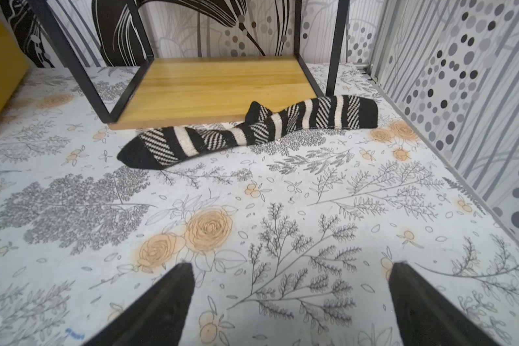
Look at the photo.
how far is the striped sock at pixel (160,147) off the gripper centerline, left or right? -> Probably 13.8 centimeters left.
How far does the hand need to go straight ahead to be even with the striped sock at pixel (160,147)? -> About 14.1 centimeters, forward only.
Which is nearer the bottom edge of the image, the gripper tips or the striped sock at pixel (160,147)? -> The gripper tips are nearer the bottom of the image than the striped sock at pixel (160,147).
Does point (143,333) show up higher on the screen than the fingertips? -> No.
